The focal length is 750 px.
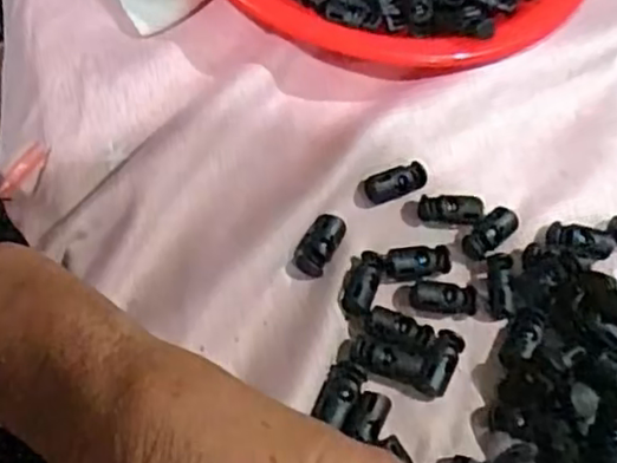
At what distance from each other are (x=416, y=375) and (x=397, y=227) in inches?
2.77

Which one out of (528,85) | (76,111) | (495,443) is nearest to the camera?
(495,443)

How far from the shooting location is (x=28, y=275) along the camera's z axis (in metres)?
0.220

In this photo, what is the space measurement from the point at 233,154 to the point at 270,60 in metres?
0.054

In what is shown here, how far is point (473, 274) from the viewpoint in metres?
0.345

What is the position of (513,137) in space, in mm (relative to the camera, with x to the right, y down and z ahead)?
(98, -46, 373)

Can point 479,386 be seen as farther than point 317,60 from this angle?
No

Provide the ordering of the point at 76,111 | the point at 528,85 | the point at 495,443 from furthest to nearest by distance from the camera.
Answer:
the point at 528,85 > the point at 76,111 > the point at 495,443

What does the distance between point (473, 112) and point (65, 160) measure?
195 millimetres

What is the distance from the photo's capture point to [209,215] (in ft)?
1.054

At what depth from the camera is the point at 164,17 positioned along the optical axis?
0.360 metres

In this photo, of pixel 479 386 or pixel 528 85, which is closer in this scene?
pixel 479 386

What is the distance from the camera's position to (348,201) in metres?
0.343

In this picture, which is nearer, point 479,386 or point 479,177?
point 479,386

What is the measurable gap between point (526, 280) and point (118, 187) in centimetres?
18.2

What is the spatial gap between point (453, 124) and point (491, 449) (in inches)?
5.84

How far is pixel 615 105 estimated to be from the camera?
15.40 inches

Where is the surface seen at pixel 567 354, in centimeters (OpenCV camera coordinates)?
(10.5, 5.0, 32.2)

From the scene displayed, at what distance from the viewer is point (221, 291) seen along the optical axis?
314 mm

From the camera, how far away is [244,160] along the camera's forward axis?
13.37 inches

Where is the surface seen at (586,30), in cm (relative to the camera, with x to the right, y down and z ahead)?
(14.2, -10.4, 39.9)

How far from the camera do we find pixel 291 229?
12.92 inches
